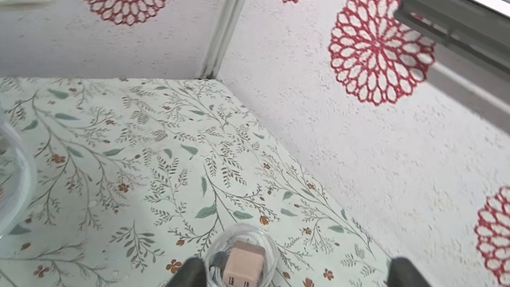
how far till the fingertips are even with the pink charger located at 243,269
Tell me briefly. Around 18.5 centimetres forward.
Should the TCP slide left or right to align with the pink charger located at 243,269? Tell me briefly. My answer: left.
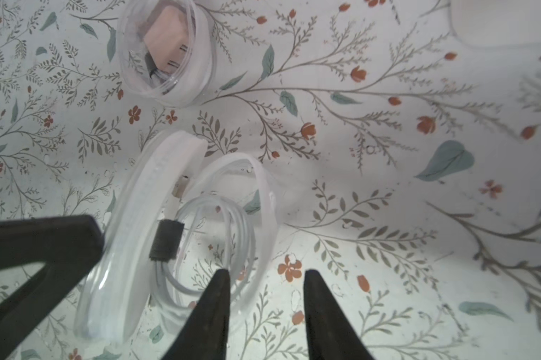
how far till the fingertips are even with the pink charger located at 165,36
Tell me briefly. Around 15.9 centimetres forward.
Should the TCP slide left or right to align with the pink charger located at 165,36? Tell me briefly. My answer: left.
